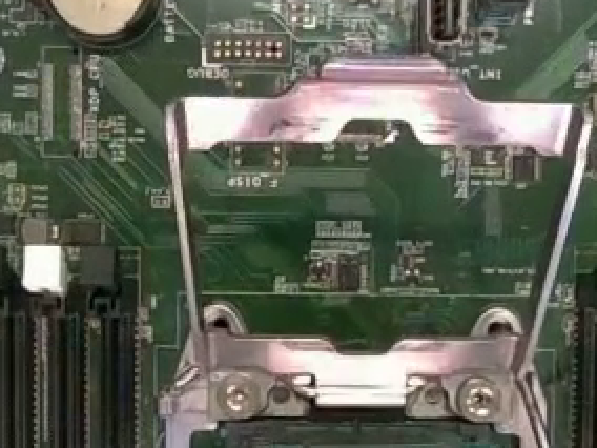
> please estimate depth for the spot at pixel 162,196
roughly 167 mm
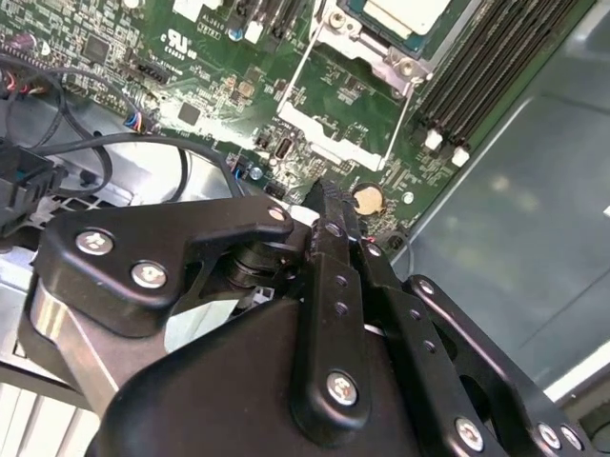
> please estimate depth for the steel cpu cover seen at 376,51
roughly 202 mm
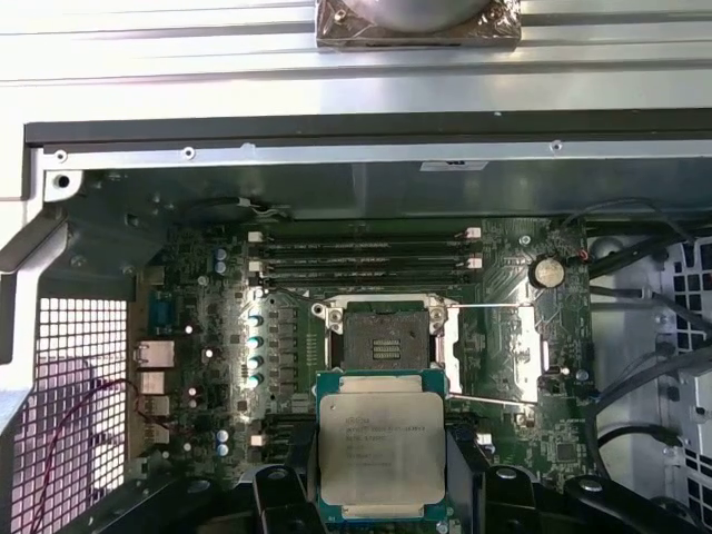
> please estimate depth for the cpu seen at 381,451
roughly 152 mm
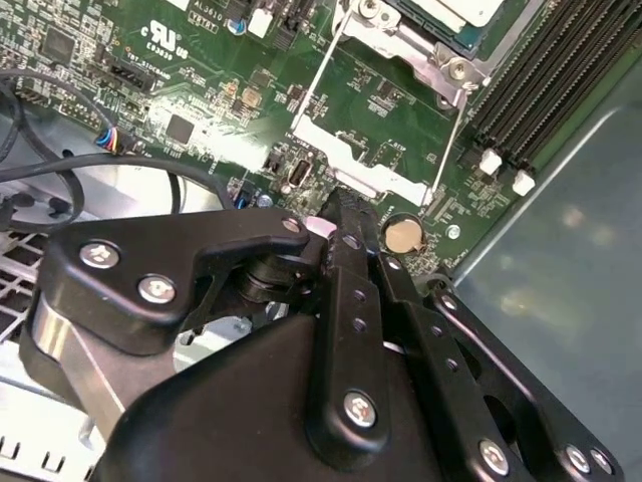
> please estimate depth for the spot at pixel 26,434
roughly 166 mm
